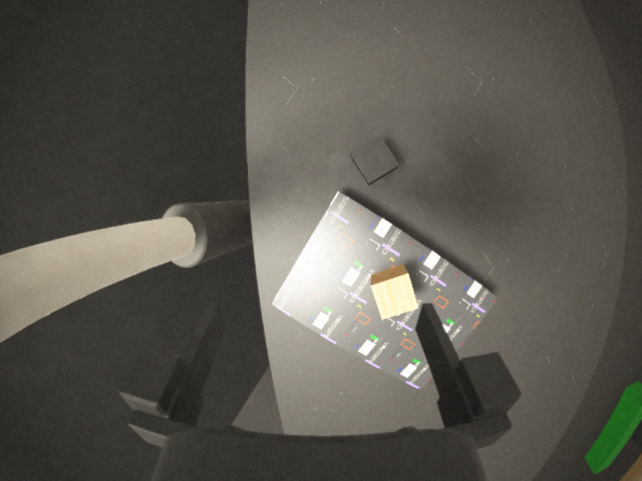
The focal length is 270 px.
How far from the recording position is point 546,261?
0.265 meters

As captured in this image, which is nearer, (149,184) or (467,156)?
(467,156)

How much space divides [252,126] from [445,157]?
0.787 ft

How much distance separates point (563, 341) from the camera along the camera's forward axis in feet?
0.891

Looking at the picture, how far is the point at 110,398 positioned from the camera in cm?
35.5

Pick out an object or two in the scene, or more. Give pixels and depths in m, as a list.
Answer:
- block (393, 292): 0.245 m
- book (348, 300): 0.294 m

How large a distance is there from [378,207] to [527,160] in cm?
20.8

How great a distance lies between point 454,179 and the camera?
277mm

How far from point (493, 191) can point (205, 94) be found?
2.865ft

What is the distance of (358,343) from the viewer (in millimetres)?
300

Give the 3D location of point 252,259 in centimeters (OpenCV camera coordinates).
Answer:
(-29.7, 8.0, 112.0)

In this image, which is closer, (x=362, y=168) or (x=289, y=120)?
(x=362, y=168)

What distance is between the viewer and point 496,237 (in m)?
0.277

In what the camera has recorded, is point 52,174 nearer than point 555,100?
No

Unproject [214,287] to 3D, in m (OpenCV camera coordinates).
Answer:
(-0.351, 0.153, 0.817)

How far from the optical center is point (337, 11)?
26.4cm

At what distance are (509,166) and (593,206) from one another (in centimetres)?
17.0

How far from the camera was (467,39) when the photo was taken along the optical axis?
0.787ft
